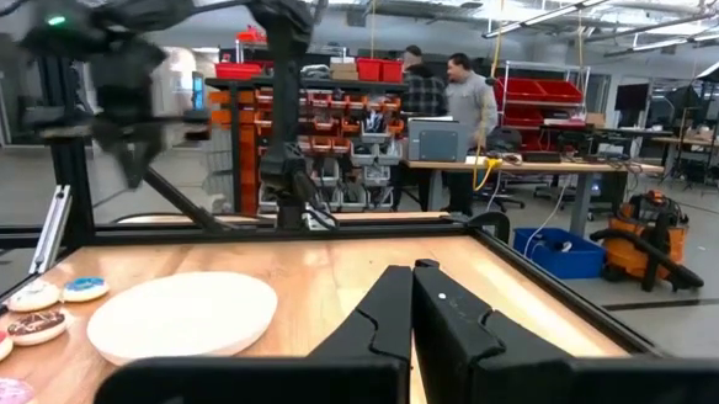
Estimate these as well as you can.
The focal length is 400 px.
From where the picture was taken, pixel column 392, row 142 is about 243 cm away.
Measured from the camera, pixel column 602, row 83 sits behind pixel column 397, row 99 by 276 cm.
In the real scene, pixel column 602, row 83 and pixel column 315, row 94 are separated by 459 cm, point to point.
